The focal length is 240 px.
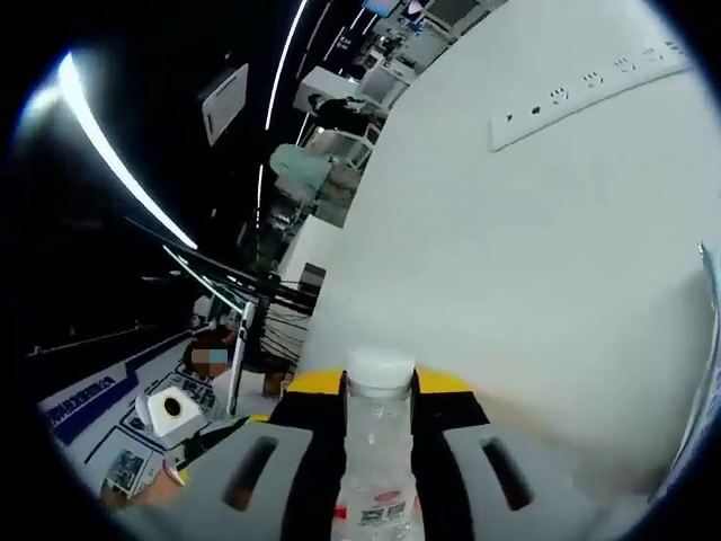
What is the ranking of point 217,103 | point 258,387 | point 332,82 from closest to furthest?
point 258,387
point 217,103
point 332,82

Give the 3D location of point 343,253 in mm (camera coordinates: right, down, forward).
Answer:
(-68, -19, 514)

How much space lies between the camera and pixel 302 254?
1.839 meters

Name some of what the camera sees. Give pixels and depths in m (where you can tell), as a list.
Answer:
- white plastic cap (380,366): 0.096 m
- power strip (586,85)

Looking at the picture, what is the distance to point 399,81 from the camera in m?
2.092

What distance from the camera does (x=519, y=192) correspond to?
0.151 m

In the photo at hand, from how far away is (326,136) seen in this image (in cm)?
447.9

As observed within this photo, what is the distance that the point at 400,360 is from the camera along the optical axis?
10.0 cm

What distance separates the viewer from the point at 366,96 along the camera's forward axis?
2192mm

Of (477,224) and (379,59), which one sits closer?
(477,224)

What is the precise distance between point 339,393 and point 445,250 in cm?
16.2

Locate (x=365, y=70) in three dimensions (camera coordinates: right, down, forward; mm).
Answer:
(-108, -2283, 2160)

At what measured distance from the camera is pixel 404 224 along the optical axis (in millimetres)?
303

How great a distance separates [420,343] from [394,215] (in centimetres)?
20.4

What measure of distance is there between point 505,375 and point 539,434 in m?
0.044

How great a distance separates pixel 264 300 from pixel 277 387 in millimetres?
963

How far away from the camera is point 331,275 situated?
0.522 m

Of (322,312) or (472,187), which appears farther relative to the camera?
(322,312)
